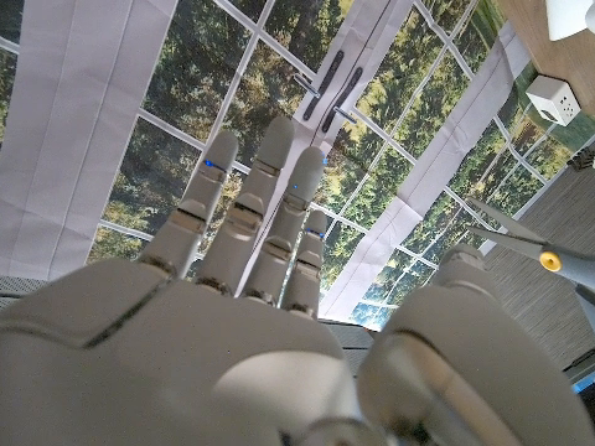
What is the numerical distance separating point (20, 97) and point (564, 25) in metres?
0.828

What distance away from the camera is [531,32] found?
589mm

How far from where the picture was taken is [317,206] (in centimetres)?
63.0

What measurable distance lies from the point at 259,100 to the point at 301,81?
3.26 inches

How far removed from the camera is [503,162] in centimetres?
83.7

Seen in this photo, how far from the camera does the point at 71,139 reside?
1.453 ft

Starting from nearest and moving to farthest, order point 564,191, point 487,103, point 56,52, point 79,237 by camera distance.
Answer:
point 56,52 → point 79,237 → point 487,103 → point 564,191

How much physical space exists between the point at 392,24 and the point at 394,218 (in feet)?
1.339

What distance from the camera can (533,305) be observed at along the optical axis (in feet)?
5.047

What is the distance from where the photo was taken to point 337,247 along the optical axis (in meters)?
0.713

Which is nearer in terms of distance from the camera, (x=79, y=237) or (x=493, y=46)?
(x=79, y=237)

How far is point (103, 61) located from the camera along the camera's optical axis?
417 millimetres

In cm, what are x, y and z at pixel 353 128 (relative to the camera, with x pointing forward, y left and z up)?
(57.7, -11.6, 18.0)

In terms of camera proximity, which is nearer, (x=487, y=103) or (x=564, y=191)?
(x=487, y=103)

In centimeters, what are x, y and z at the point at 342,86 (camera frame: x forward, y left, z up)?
(53.0, -8.6, 23.9)

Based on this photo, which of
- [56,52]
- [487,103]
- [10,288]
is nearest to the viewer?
[56,52]

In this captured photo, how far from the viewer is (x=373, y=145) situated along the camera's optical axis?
0.610 m

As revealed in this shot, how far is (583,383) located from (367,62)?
194.3 cm

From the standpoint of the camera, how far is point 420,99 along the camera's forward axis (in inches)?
23.73

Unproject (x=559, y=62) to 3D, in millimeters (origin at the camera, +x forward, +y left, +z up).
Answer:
(622, -575, 325)

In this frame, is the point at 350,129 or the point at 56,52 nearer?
the point at 56,52

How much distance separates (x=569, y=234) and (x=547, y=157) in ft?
2.862

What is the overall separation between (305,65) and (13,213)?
0.550 m
